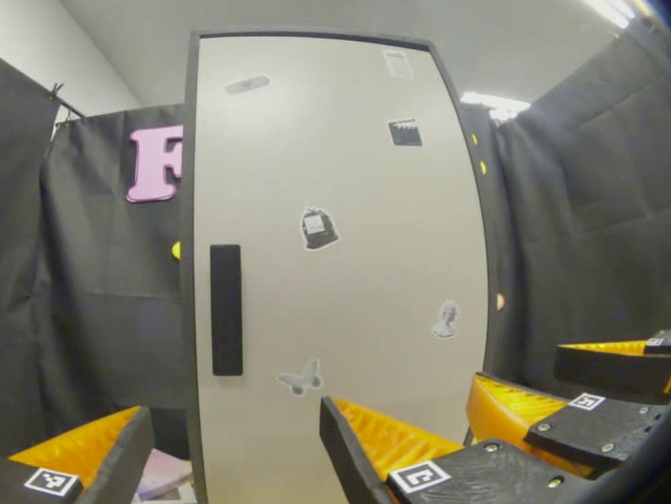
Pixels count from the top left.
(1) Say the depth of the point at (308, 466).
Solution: That's 34.5 cm.
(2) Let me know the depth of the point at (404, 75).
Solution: I'd estimate 45.3 cm.
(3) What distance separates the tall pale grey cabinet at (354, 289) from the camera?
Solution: About 37.9 cm from the camera.
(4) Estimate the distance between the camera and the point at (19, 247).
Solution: 69.3 cm from the camera.
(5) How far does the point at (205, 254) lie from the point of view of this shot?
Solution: The depth is 34.5 cm.
